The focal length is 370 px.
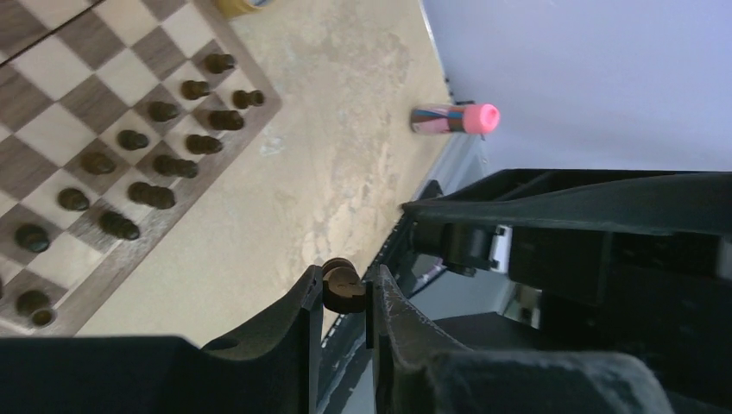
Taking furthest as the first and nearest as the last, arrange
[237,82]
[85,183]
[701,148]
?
1. [701,148]
2. [237,82]
3. [85,183]

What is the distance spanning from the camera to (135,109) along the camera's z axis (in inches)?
10.71

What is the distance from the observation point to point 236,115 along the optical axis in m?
0.297

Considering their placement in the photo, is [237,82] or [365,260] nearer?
[237,82]

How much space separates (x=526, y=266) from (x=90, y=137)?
29.3cm

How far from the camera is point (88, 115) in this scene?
0.251m

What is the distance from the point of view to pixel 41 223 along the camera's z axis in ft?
0.788

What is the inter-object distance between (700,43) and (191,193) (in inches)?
24.93

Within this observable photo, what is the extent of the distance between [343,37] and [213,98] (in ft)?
0.682

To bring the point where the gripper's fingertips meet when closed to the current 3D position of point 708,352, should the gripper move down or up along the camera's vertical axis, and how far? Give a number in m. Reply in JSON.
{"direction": "down", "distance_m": 0.027}

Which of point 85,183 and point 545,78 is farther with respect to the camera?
point 545,78

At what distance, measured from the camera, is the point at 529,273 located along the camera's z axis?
19.3 cm

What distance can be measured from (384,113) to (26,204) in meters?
0.411

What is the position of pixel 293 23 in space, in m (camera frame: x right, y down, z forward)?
(-0.084, -0.202, 0.398)

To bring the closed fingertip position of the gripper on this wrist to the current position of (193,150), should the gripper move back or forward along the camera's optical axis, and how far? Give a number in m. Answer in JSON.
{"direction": "forward", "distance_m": 0.154}

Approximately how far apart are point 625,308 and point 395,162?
1.450 feet

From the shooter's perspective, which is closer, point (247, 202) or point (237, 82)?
point (237, 82)

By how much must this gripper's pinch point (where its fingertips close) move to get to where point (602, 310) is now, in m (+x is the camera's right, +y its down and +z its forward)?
(0.112, 0.020, 0.018)

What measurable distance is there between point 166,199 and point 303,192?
0.202 m

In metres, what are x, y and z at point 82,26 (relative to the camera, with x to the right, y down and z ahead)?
(-0.191, -0.121, 0.242)

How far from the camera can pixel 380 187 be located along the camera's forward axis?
55.6 cm

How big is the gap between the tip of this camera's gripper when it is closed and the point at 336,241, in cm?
35.3

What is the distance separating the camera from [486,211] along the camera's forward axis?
140 millimetres

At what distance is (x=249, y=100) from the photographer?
31.8 centimetres

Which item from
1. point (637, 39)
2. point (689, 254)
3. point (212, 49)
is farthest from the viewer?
point (637, 39)

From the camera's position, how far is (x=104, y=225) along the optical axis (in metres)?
0.268

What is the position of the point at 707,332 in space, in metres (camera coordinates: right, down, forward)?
(0.124, 0.045, 0.136)
